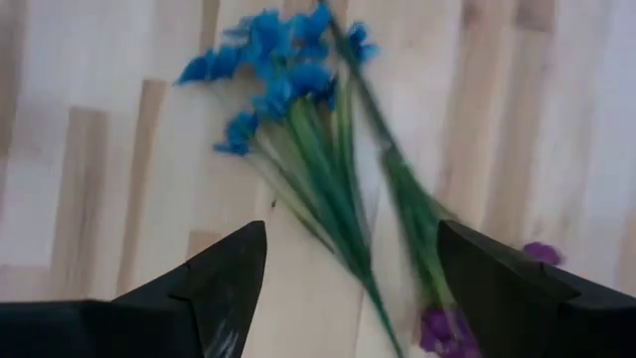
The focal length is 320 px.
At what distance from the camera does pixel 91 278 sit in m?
0.219

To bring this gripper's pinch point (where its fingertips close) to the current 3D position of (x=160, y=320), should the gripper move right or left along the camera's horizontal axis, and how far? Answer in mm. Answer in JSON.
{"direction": "left", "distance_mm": 35}

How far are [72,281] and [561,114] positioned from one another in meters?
0.383

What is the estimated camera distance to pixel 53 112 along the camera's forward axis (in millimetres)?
212

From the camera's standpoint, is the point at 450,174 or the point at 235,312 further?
the point at 450,174

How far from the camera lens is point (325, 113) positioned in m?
0.222

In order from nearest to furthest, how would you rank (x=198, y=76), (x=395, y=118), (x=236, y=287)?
(x=236, y=287)
(x=198, y=76)
(x=395, y=118)

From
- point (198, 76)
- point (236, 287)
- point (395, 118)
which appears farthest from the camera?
point (395, 118)

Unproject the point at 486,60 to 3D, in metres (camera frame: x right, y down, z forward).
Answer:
(0.124, -0.092, 0.243)

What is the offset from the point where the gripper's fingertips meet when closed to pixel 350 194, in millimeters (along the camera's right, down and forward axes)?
(8, -9, 116)

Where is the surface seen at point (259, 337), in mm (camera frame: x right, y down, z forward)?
(-46, 114, 232)

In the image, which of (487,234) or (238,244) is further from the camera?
(487,234)

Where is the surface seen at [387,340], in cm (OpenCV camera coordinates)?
(4.8, 12.2, 24.3)

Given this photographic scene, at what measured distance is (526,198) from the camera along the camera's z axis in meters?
0.251

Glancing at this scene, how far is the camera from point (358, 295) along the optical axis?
0.239 metres

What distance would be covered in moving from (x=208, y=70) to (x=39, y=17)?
123 millimetres

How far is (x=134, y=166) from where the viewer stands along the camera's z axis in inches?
8.62

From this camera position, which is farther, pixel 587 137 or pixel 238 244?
pixel 587 137

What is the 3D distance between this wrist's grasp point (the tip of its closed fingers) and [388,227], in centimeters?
13.7

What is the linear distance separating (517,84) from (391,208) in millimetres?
138

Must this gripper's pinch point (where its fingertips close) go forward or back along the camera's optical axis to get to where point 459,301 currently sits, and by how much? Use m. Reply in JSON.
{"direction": "back", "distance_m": 0.019}

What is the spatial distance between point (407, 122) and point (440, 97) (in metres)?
0.032

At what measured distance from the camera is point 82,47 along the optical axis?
0.212 m

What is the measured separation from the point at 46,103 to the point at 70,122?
1.9 cm

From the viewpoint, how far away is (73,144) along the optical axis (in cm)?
21.4

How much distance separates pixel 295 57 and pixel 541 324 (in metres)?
0.197

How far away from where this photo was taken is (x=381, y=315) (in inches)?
9.47
